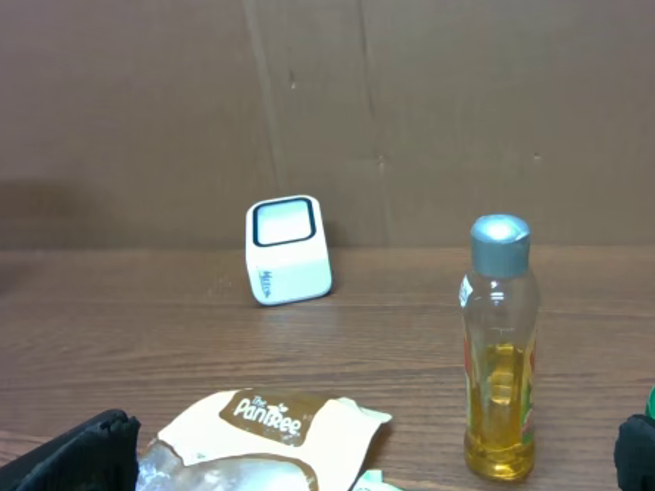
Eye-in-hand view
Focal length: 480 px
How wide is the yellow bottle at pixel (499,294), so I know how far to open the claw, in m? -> Roughly 0.037 meters.
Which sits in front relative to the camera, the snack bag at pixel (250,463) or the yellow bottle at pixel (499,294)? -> The yellow bottle.
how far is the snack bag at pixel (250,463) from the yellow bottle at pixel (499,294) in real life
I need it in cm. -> Roughly 19.2 centimeters.
